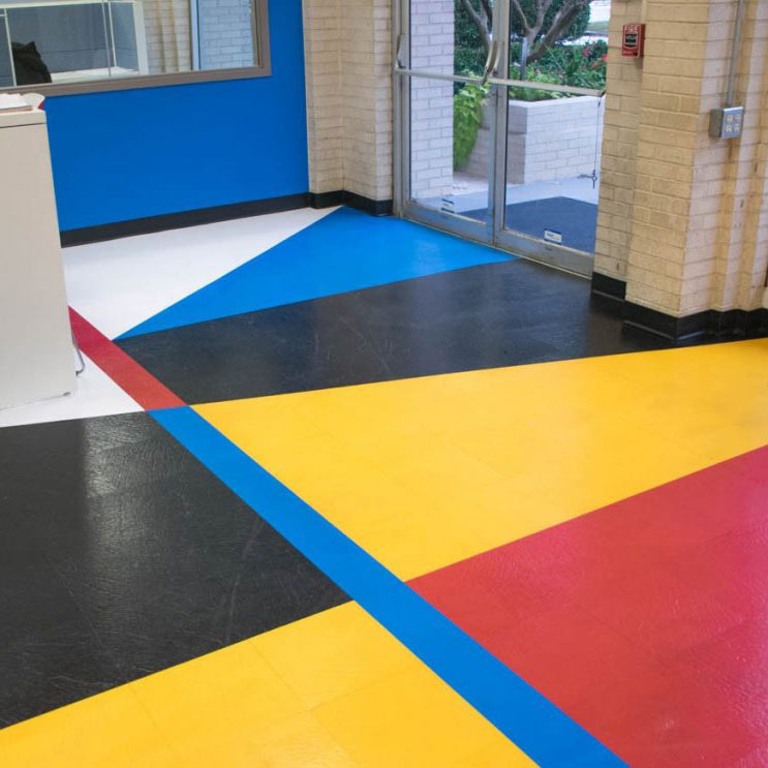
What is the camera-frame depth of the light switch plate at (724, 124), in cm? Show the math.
Opposite edges: (709, 122), (743, 122)
Physical size across the line of sight ≈ 16.0 cm
Apparent size = 743 - 709 = 34 px
Focal length ≈ 1020 px
Distance = focal length × physical size / apparent size = 1020 × 16.0 / 34 = 480.0 cm
